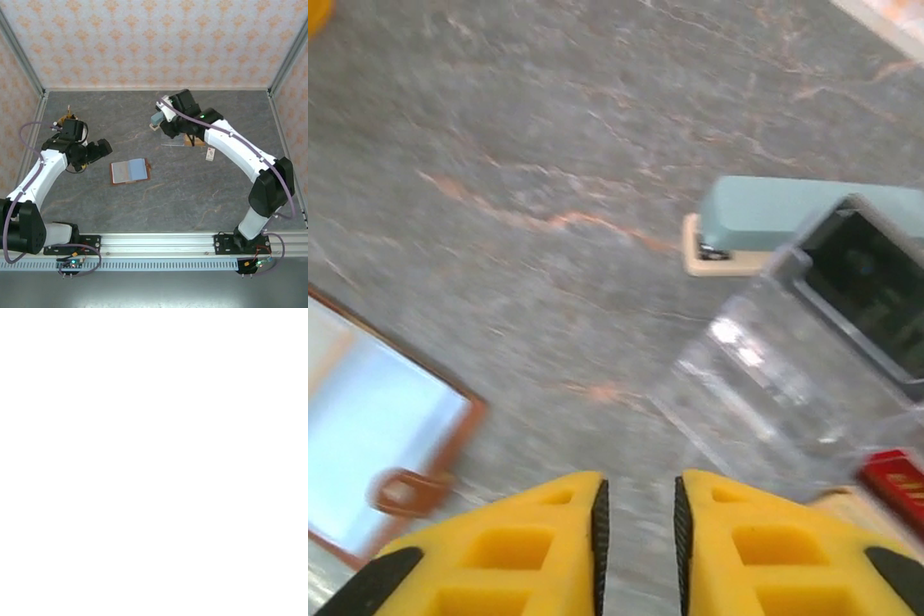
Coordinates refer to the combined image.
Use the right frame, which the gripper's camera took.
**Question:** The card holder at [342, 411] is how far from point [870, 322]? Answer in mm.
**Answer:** Roughly 276mm

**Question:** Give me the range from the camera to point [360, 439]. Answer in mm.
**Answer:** Roughly 279mm

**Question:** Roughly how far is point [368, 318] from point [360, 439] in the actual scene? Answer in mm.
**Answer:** Roughly 71mm

